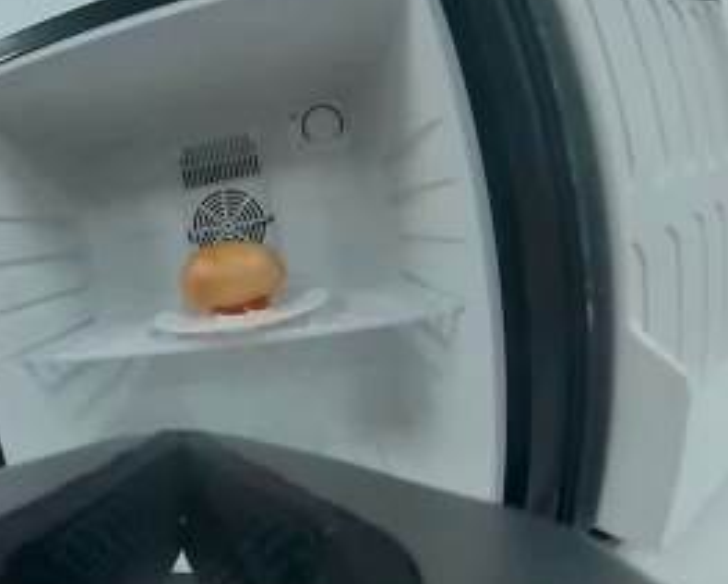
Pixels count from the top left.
(1) distance from camera to the surface at (4, 148)?
Solution: About 26.0 cm
(2) Can you tell if the round fan grille near (225, 217) is more than 90 cm away from the camera?
Solution: No
(3) the depth at the surface at (413, 142)?
Solution: About 33.7 cm
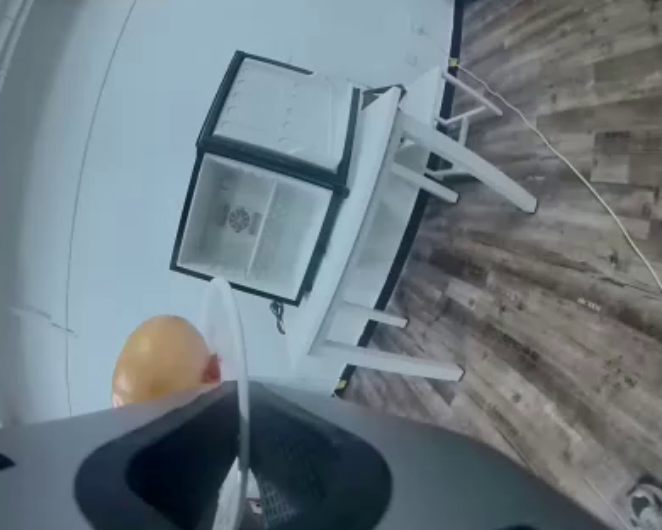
(4) distance from camera to the surface at (43, 201)?
Solution: About 95.3 cm
(5) Can you tell if the surface at (230, 34) is more than 81 cm away from the camera?
Solution: Yes
(6) the depth at the surface at (438, 123)?
Solution: About 153.5 cm
